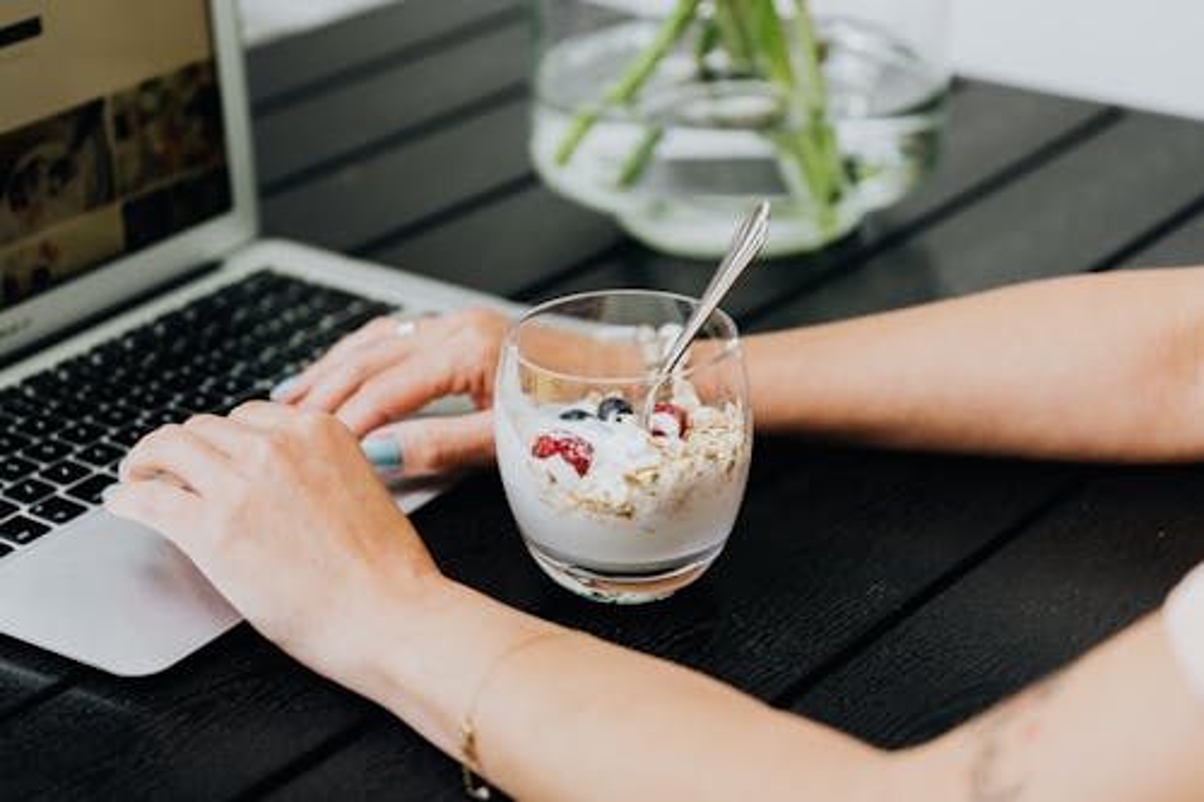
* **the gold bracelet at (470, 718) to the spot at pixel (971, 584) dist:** 0.189 metres.
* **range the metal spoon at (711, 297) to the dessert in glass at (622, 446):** 0.065 metres.
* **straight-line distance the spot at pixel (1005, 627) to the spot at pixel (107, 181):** 0.392 metres.
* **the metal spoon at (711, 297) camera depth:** 0.926 metres.
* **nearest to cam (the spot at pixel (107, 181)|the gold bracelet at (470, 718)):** The gold bracelet at (470, 718).
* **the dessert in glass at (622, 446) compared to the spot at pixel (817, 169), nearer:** The dessert in glass at (622, 446).
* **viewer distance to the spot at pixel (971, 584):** 0.940 metres.
